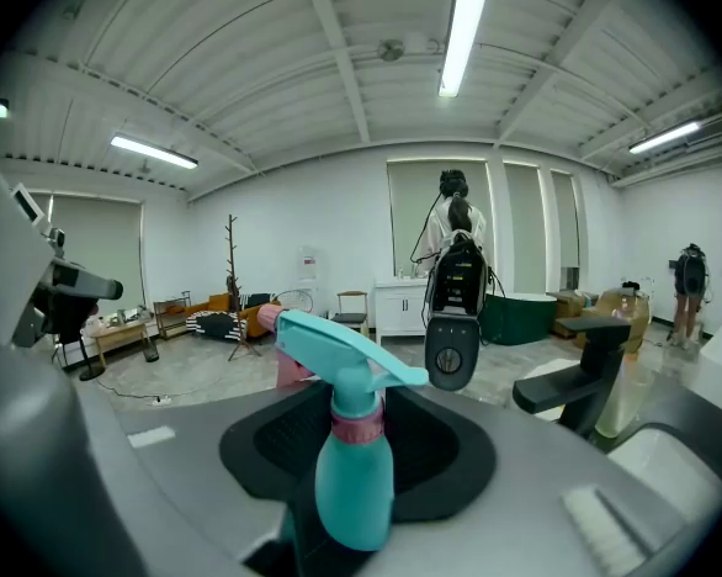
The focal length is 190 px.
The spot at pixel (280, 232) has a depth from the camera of 2.66 metres.
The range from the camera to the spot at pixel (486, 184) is 2.19 metres.
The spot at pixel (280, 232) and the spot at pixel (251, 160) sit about 1.28 metres from each other.
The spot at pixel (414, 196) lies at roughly 2.37 metres from the camera.
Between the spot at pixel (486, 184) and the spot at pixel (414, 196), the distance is 1.10 metres.
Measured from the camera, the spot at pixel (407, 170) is 2.33 metres away.
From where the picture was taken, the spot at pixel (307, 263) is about 2.45 metres away.
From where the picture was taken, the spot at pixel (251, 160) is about 2.35 metres away.
